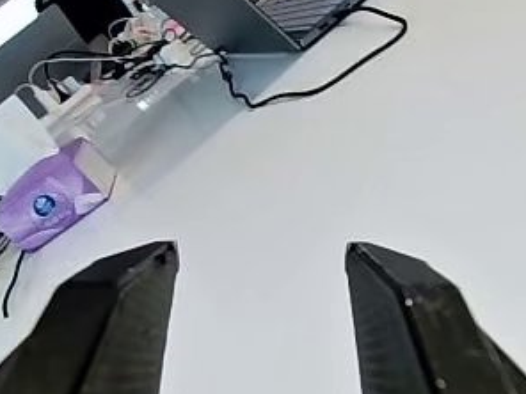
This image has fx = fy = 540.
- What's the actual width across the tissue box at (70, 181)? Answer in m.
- ~0.076 meters
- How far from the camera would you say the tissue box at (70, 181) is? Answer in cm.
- ~57.0 centimeters
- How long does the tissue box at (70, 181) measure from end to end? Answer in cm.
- ~13.0 centimeters
